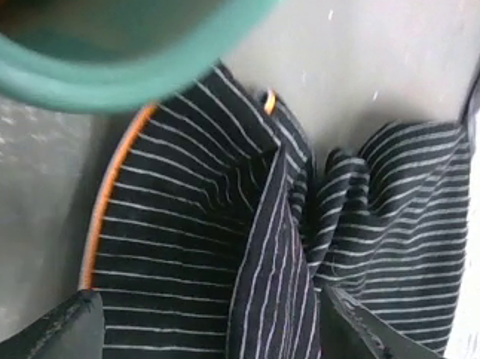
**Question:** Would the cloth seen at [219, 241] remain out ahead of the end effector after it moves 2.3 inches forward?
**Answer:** No

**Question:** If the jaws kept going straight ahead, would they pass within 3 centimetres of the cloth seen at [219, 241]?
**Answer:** Yes

